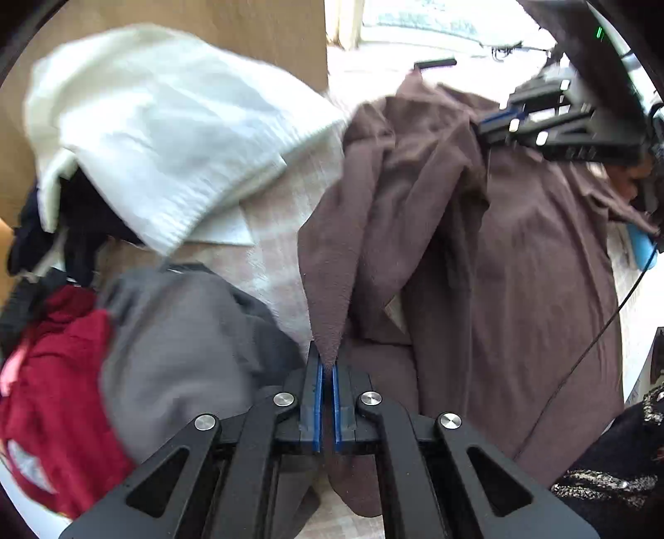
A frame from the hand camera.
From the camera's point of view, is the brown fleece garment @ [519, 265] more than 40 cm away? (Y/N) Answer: N
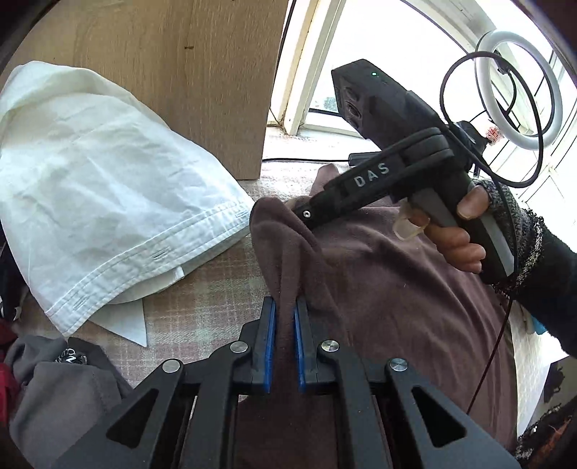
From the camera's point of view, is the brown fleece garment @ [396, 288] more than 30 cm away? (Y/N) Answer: N
